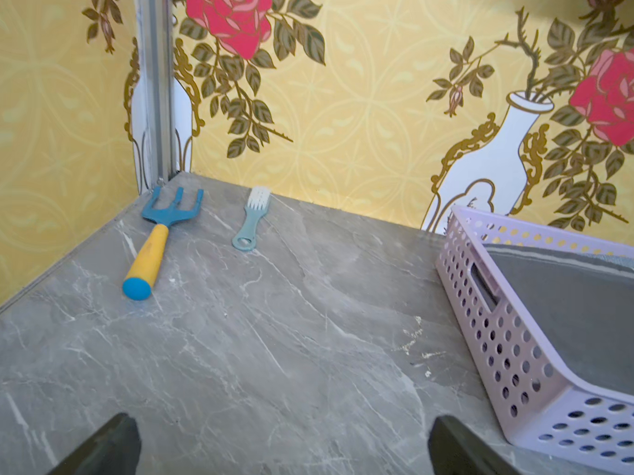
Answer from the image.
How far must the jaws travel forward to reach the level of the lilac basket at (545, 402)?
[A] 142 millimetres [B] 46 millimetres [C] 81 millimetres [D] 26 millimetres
C
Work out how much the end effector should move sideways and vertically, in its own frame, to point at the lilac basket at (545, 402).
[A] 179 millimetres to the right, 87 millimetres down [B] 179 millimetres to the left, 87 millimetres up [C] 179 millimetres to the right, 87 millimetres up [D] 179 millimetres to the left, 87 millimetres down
A
